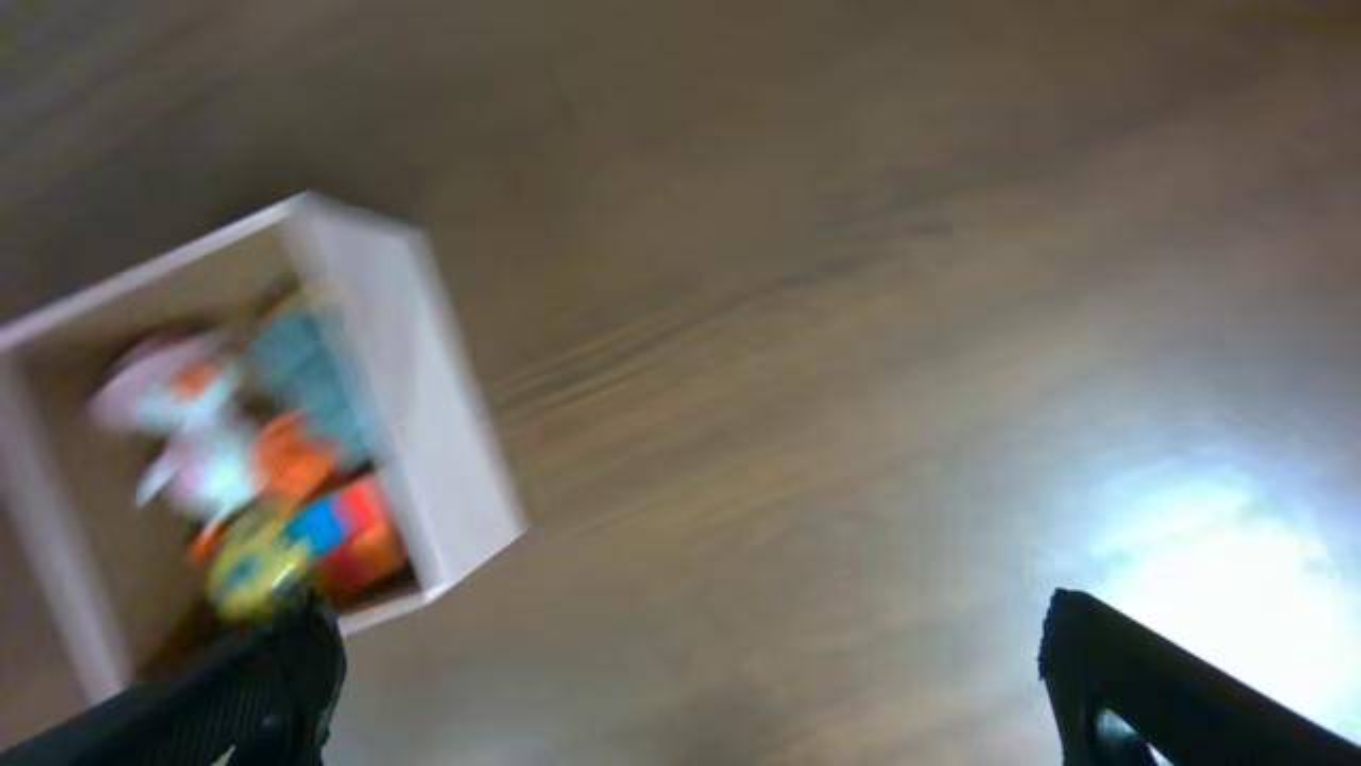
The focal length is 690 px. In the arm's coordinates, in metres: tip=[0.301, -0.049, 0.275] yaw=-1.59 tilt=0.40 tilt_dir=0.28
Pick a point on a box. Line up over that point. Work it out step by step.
Box: at (107, 545)
Going straight down, the gripper lands at: (742, 423)
Error right in the picture ≈ -0.325 m
Error up in the picture ≈ -0.064 m
Picture right, in the arm's axes = (cos(yaw), sin(yaw)) = (cos(-1.59), sin(-1.59)) = (-0.019, -1.000)
Picture up, in the arm's axes = (-sin(yaw), cos(yaw)) = (1.000, -0.019)
Move = error right × picture right + error up × picture up = -0.325 × (-0.019, -1.000) + (-0.064) × (1.000, -0.019) = (-0.058, 0.326) m
Goal = tip + move = (0.301, -0.049) + (-0.058, 0.326) = (0.243, 0.277) m
Distance to move = √((-0.058)² + 0.326²) = 0.331 m
Lined up already (within 0.02 m)? 0.331 ≥ 0.02, so no
